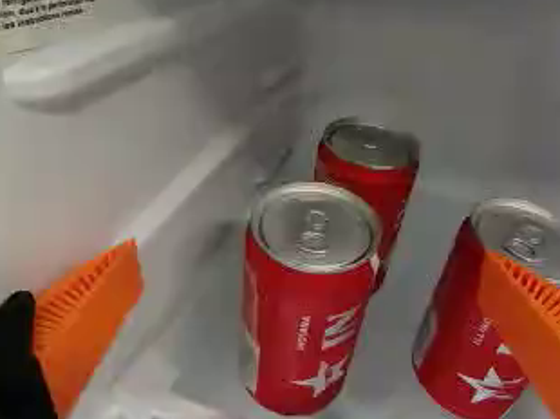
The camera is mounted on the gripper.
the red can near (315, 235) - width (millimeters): 51
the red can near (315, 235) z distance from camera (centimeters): 17
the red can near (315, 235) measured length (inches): 4
